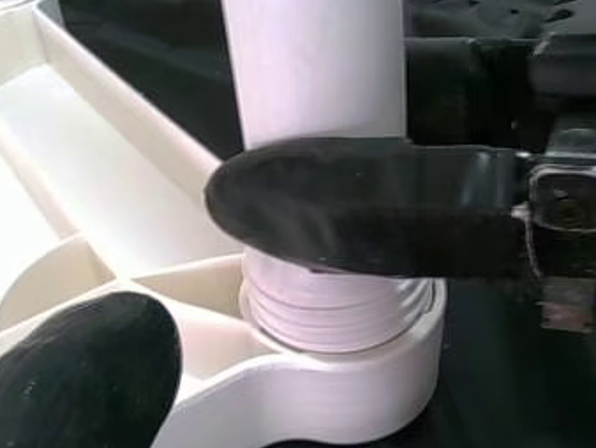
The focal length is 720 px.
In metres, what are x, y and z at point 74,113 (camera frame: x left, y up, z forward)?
(0.088, 0.043, 0.300)

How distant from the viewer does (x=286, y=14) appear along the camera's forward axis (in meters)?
0.130

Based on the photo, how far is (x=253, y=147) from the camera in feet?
0.499

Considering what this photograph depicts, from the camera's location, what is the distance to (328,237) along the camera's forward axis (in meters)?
0.136

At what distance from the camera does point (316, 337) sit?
0.171m

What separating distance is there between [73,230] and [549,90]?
0.149 metres

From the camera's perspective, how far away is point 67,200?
0.253 metres

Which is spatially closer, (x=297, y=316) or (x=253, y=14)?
(x=253, y=14)

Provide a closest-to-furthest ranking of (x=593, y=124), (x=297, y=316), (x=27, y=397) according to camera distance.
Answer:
(x=27, y=397), (x=593, y=124), (x=297, y=316)

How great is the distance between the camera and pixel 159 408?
9.5cm

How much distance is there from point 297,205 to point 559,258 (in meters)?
0.048

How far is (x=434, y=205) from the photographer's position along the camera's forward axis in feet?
0.392

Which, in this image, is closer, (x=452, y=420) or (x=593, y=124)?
(x=593, y=124)

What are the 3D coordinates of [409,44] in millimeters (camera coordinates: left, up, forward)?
(-23, 36, 150)

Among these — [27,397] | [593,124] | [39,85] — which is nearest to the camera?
[27,397]

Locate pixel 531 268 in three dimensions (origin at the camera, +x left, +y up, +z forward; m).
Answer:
(-0.039, -0.008, 0.119)

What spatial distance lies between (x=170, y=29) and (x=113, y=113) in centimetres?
12.5

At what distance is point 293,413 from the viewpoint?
0.181 m

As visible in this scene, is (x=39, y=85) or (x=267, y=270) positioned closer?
(x=267, y=270)

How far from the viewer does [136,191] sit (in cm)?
25.4

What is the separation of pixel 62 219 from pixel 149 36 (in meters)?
0.184
